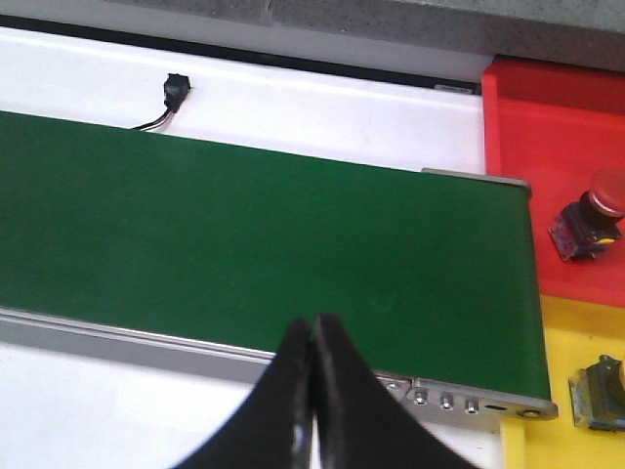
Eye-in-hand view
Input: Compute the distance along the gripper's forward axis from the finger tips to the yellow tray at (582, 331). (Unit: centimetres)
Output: Roughly 20.7 cm.
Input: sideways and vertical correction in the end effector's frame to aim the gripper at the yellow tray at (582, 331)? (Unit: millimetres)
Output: Go 194 mm right and 127 mm down.
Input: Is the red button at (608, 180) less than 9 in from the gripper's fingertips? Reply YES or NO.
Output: NO.
